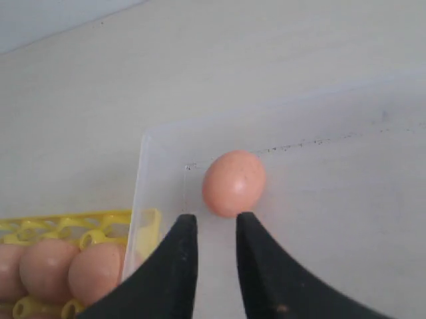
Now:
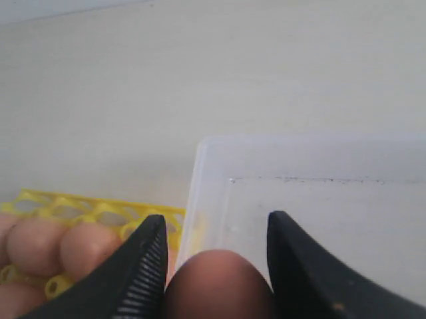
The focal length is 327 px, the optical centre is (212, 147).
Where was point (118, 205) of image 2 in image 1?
[79, 217]
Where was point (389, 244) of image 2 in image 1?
[340, 198]
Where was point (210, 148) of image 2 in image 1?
[152, 143]
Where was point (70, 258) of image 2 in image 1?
[29, 278]
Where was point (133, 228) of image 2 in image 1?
[91, 237]
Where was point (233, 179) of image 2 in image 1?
[189, 169]
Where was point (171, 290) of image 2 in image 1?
on the gripper
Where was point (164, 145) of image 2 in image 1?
[120, 150]
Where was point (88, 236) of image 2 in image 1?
[44, 252]
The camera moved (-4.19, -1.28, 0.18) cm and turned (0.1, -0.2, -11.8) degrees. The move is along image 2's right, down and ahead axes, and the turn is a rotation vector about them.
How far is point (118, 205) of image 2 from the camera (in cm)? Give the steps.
In image 1: (79, 217)
Lens distortion: small
Without the rotation = (79, 217) rotated by (-0.1, 0.2, 11.8) degrees = (69, 189)
Shift in x = 69 - 118 = -49 px
Pixels from centre = 69 - 212 = -143 px
Depth = (focal length * move right - pixels from centre * move ahead) / shift = (327 * (-4.19) - (-143) * 0.18) / (-49) = (-1370.13 - (-25.74)) / (-49) = -1344.39 / (-49) = 27.4 cm
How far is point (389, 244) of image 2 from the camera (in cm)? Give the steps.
In image 1: (340, 198)
Lens distortion: small
Without the rotation = (340, 198) rotated by (-0.1, 0.2, 11.8) degrees = (328, 224)
Shift in x = 328 - 389 = -61 px
Pixels from centre = 328 - 212 = 116 px
Depth = (focal length * move right - pixels from centre * move ahead) / shift = (327 * (-4.19) - 116 * 0.18) / (-61) = (-1370.13 - 20.88) / (-61) = -1391.01 / (-61) = 22.8 cm
